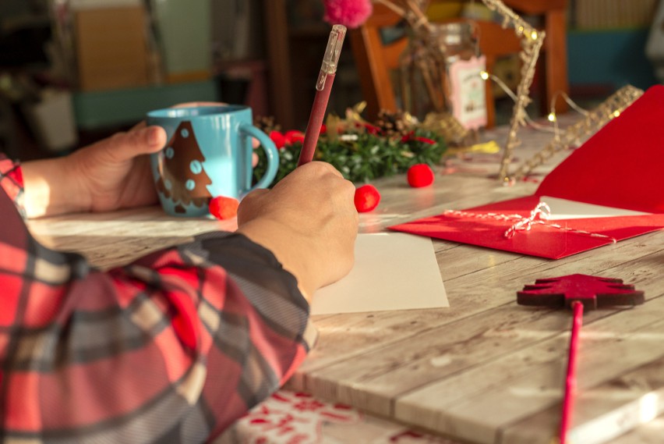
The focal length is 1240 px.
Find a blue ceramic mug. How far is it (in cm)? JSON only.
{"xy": [206, 157], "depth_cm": 111.4}
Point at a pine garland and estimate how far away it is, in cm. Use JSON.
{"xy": [365, 150], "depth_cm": 124.2}
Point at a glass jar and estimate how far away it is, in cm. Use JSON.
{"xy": [443, 72], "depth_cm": 141.5}
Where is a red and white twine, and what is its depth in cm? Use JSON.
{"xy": [526, 222], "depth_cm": 100.7}
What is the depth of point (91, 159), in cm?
118.1
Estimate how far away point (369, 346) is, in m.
0.790
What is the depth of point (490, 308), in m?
0.836
